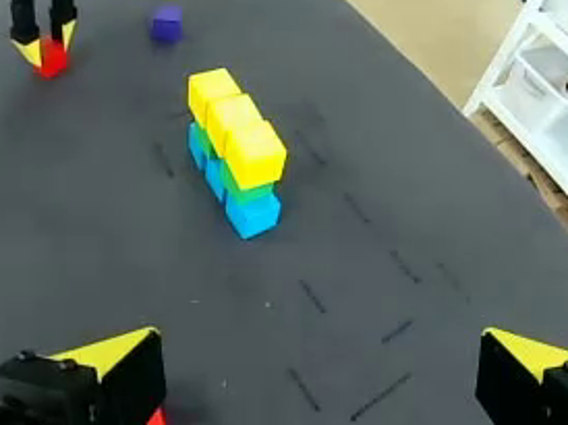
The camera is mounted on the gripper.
To give the yellow cube at (256, 154) more sideways clearance from the small purple cube at (168, 15), which way should the yellow cube at (256, 154) be slid in the image, left or right?
right
Which way in the image would the yellow cube at (256, 154) need to slide to cover the small purple cube at (168, 15), left or right?
left
In the OpenGL convention, where the camera looks down the negative z axis, which object has the more negative z value, the small purple cube at (168, 15) or the yellow cube at (256, 154)?
the small purple cube
Reading the image line by line, starting at the top like a page of text, which of the small purple cube at (168, 15) or the yellow cube at (256, 154) comes later?
the yellow cube
If the arm drove the camera straight at either of the small purple cube at (168, 15) or the yellow cube at (256, 154) at the same speed, which would leave more time to stop before impact?
the small purple cube
